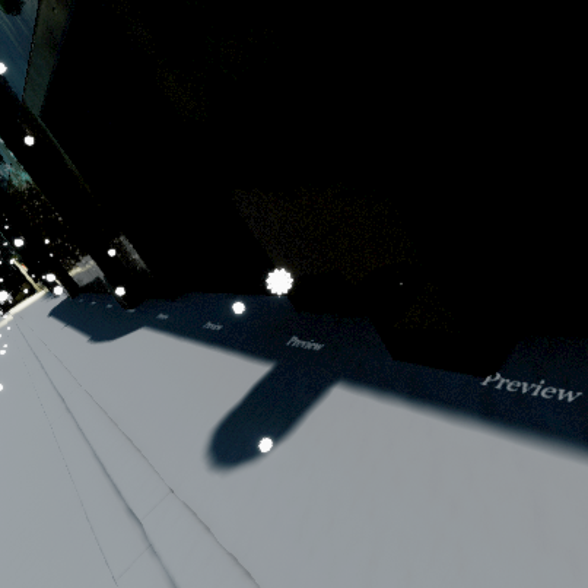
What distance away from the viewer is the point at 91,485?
562 cm

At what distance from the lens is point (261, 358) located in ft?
18.2

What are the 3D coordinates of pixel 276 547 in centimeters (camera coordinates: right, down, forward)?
(-11, 160, 313)

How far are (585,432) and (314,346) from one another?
9.22ft

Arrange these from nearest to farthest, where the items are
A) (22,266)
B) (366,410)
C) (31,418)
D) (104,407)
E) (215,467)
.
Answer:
(366,410)
(215,467)
(104,407)
(31,418)
(22,266)

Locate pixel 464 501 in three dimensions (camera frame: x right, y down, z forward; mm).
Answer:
(942, 1133, 2697)

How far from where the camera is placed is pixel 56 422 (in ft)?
26.8

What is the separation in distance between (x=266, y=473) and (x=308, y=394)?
2.73ft

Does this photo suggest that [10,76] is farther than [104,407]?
Yes

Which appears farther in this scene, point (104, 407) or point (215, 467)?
point (104, 407)

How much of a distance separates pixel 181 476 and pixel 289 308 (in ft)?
8.53

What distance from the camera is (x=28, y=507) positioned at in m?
6.20

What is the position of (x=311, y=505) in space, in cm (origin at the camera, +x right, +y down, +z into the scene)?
(12, 140, 327)

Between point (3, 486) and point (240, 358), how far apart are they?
14.5 feet

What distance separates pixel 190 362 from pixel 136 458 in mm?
1747

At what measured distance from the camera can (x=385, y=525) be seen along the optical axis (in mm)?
2834

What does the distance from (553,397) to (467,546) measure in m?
1.04

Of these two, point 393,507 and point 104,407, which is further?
point 104,407

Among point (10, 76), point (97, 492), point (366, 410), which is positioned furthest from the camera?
point (10, 76)

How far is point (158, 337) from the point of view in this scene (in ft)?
27.7

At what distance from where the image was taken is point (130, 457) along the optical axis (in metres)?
5.13

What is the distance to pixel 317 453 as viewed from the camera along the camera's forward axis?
3.66 metres

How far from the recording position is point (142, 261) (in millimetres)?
10124
